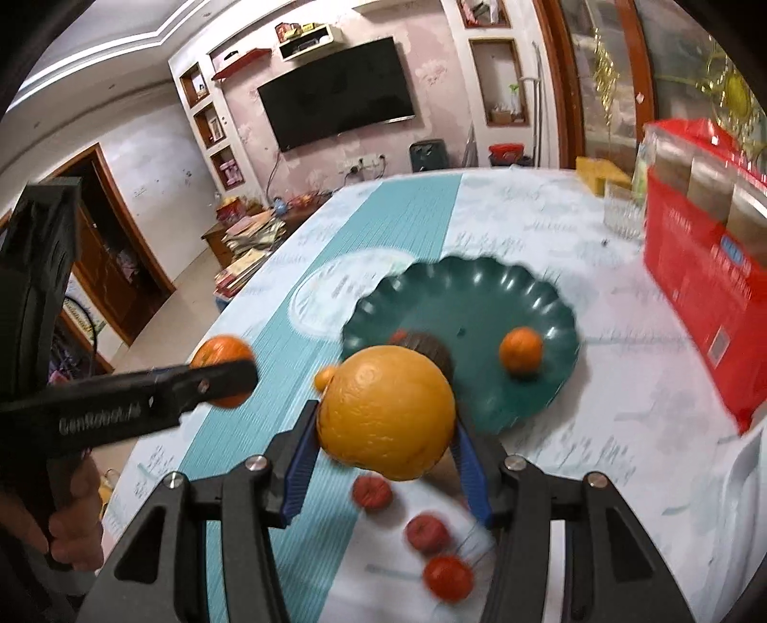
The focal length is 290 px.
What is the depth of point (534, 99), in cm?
104.8
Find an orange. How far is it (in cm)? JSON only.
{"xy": [387, 407], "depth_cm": 9.4}
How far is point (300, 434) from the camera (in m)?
0.094
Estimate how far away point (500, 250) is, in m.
0.396
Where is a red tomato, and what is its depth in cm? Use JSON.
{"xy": [427, 533], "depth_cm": 15.4}
